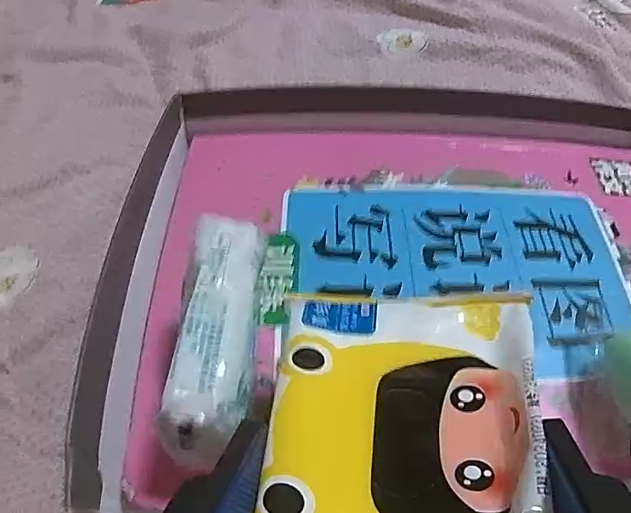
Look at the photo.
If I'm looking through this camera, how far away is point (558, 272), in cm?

Approximately 23.2 centimetres.

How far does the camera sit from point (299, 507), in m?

0.095 metres from the camera.

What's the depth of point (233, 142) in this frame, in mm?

Close to 294 millimetres.

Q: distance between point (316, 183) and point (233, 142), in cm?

Approximately 5.9 centimetres.

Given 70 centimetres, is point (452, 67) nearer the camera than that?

yes

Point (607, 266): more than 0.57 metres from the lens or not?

no

